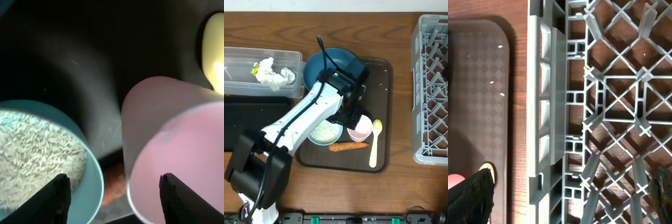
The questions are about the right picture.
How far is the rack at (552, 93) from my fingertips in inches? 6.0
